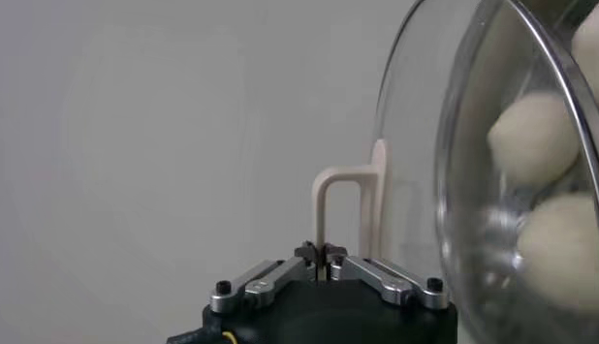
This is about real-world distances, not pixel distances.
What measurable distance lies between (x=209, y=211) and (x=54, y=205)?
0.31 metres

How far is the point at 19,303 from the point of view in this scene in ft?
2.11

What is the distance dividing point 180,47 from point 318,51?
0.23m

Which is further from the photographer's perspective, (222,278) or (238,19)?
(222,278)

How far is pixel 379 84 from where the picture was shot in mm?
509

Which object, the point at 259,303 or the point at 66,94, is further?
the point at 66,94

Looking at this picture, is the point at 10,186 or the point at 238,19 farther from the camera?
the point at 10,186

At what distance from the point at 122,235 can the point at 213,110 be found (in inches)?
11.77

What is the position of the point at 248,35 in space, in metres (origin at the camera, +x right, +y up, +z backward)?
(-0.080, 0.215, -0.506)

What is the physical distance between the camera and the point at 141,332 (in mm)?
626

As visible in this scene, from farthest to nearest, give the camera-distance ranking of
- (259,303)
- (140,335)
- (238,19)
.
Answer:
(140,335) > (238,19) > (259,303)

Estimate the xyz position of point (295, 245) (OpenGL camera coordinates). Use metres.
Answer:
(-0.008, -0.131, -0.567)

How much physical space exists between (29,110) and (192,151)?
320 mm

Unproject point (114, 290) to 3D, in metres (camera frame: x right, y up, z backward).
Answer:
(-0.361, -0.231, -0.617)

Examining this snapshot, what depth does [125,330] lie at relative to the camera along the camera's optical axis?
0.63 m

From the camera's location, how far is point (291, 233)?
22.11 inches

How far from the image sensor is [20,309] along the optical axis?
2.111 feet

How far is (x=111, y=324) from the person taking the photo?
2.065 ft

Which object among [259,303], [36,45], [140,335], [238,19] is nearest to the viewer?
[259,303]

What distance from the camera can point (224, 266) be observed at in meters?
0.58

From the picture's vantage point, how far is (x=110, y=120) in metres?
0.57

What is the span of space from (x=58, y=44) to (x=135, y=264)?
1.368 ft

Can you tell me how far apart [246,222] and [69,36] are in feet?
1.47
